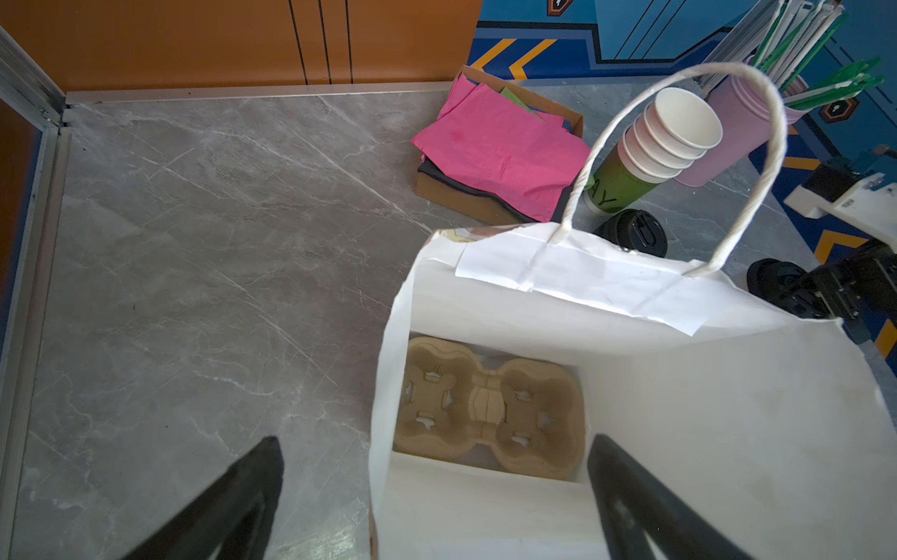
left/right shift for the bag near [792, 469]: 19.3cm right.
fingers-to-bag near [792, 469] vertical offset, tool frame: 7.6cm down.
